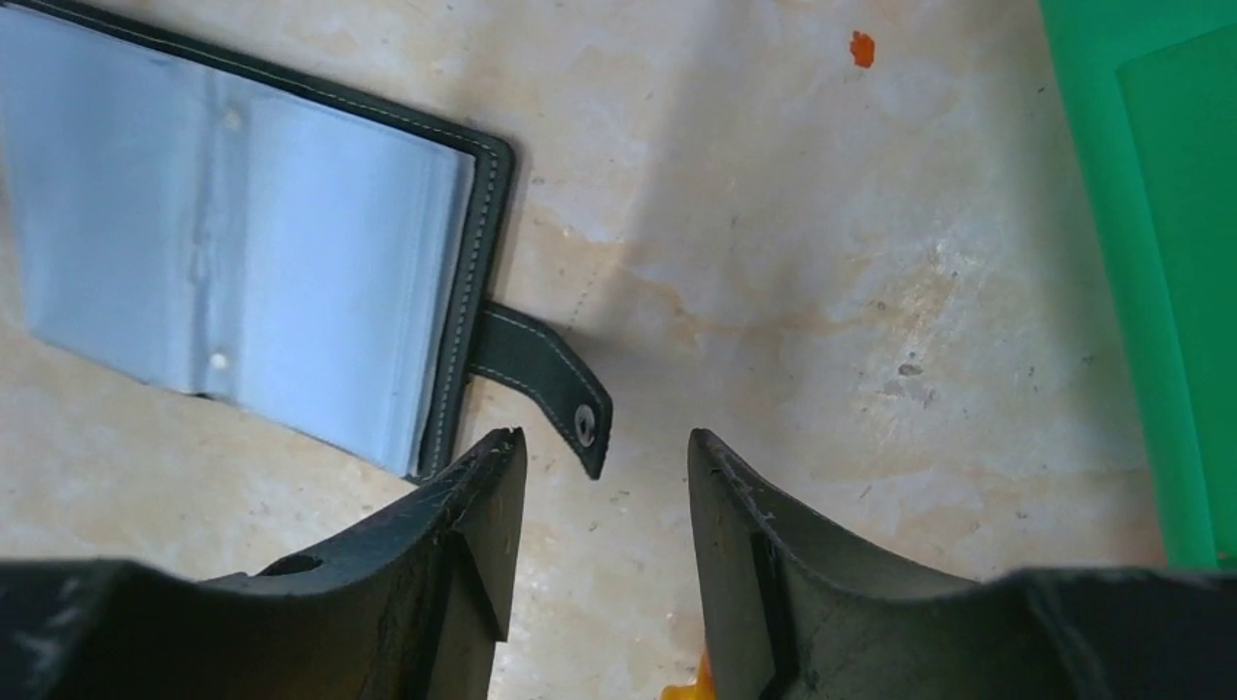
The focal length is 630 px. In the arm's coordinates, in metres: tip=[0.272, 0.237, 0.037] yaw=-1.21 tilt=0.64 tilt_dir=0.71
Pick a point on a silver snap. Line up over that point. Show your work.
Silver snap: at (585, 422)
Spot straight below the gripper: (602, 441)
Gap right in the picture ≈ -0.005 m
Gap up in the picture ≈ 0.004 m
Picture right, in the arm's axes = (cos(yaw), sin(yaw)) = (cos(-1.21), sin(-1.21)) = (0.353, -0.936)
Picture up, in the arm's axes = (-sin(yaw), cos(yaw)) = (0.936, 0.353)
Move = gap right × picture right + gap up × picture up = -0.005 × (0.353, -0.936) + 0.004 × (0.936, 0.353) = (0.002, 0.006) m
Goal = tip + move = (0.272, 0.237) + (0.002, 0.006) = (0.274, 0.243) m
Length of the move = √(0.002² + 0.006²) = 0.006 m
Already lined up (within 0.02 m)? 0.006 < 0.02, so yes
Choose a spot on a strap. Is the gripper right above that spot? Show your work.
Strap: at (521, 358)
Spot straight below the gripper: (602, 441)
Gap right in the picture ≈ -0.027 m
Gap up in the picture ≈ 0.013 m
Picture right, in the arm's axes = (cos(yaw), sin(yaw)) = (cos(-1.21), sin(-1.21)) = (0.353, -0.936)
Picture up, in the arm's axes = (-sin(yaw), cos(yaw)) = (0.936, 0.353)
Move = gap right × picture right + gap up × picture up = -0.027 × (0.353, -0.936) + 0.013 × (0.936, 0.353) = (0.003, 0.030) m
Goal = tip + move = (0.272, 0.237) + (0.003, 0.030) = (0.275, 0.267) m
Length of the move = √(0.003² + 0.030²) = 0.030 m
Lined up (within 0.02 m)? 0.030 ≥ 0.02, so no
